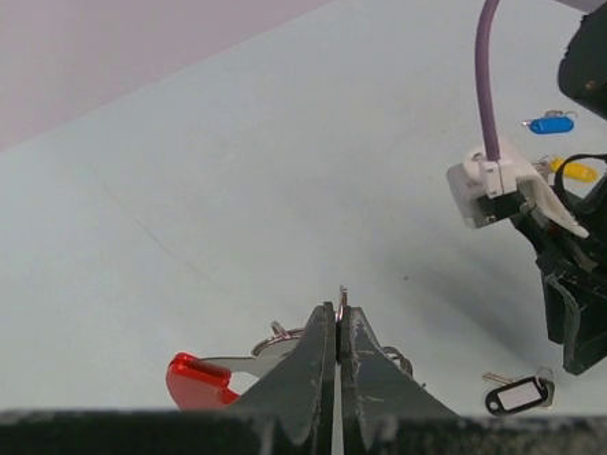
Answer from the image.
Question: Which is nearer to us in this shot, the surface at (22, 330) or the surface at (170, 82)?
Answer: The surface at (22, 330)

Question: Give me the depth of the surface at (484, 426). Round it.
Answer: 0.03 meters

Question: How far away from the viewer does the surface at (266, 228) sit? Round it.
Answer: 0.54 meters

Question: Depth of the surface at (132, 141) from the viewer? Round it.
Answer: 0.65 meters

